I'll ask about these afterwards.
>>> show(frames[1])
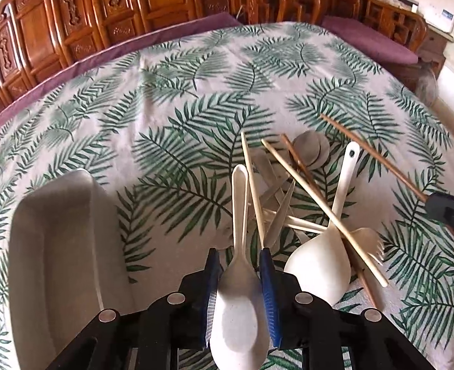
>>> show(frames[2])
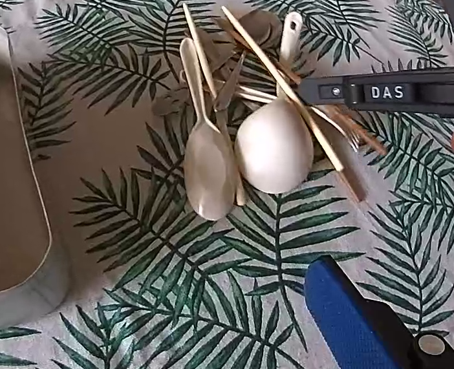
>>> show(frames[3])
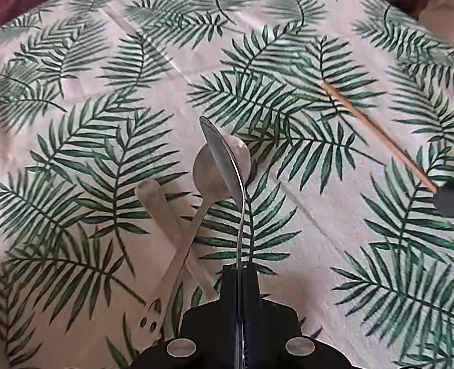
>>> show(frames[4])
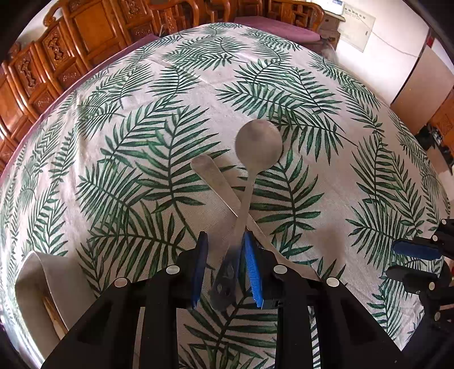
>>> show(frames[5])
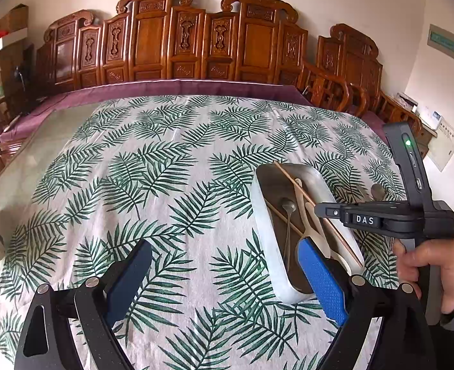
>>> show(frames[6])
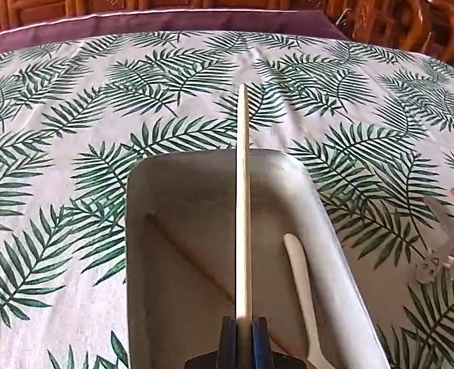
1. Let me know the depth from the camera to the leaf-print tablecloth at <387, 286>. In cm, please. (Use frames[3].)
21.7
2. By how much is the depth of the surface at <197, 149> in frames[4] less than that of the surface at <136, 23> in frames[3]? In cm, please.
24.6
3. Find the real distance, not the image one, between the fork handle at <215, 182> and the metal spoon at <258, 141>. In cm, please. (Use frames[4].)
5.2
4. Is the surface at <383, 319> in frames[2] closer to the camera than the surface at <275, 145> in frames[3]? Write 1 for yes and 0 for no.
1
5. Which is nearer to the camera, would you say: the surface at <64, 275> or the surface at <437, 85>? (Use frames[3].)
surface at <64, 275>
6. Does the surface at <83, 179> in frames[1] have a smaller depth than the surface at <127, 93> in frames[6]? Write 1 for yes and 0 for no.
1
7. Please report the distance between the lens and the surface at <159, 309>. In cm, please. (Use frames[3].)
22.2
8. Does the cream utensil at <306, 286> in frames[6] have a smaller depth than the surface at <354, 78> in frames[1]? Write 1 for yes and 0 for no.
1
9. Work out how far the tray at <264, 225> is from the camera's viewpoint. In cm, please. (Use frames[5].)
25.9
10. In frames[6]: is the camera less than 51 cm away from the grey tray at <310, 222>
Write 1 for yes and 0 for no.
1
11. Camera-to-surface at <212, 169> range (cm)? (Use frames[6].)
25.9
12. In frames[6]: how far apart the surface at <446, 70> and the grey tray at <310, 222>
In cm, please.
66.0
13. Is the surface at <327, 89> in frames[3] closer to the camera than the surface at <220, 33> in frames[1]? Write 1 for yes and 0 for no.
1
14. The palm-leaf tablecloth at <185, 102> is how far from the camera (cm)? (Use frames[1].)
31.0
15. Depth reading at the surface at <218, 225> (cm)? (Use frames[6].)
26.7
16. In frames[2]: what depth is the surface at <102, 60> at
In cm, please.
30.6
